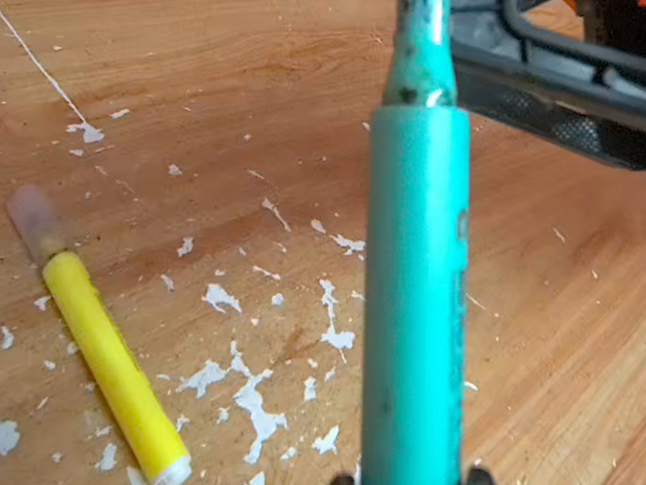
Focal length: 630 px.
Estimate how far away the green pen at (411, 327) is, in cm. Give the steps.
True span: about 1.3 cm
Opposite edges: (365, 327), (462, 329)
Apparent span = sqrt((462 - 365)^2 + (329 - 327)^2) = 97 px
Distance from the camera = focal length * true span / apparent span = 630 * 1.3 / 97 = 8.4 cm
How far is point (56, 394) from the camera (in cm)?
23.8
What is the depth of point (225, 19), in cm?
42.7
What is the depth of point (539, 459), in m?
0.312
